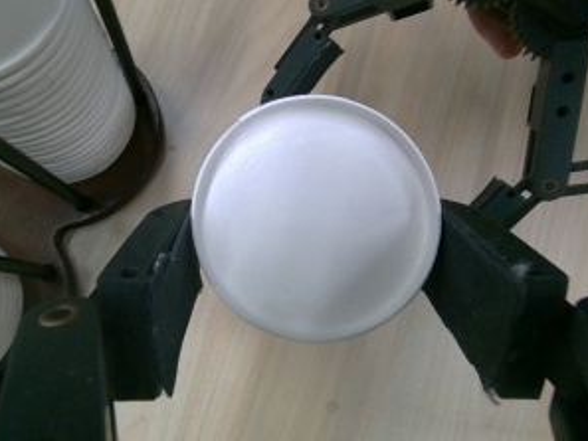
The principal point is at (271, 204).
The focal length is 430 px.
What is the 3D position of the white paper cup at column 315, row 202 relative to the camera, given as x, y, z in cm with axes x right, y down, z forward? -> [0.9, 0.0, 9.0]
